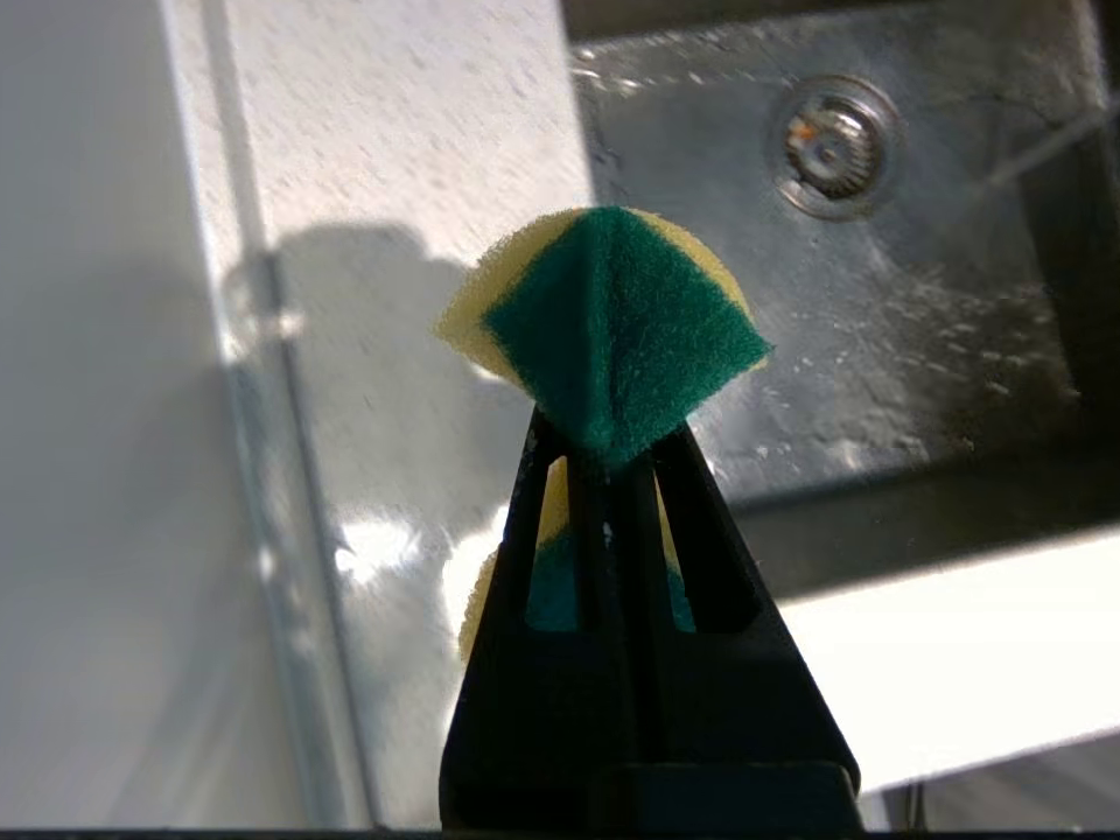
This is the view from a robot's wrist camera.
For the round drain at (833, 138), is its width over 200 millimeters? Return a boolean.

False

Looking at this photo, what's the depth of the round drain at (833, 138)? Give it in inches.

24.8 inches

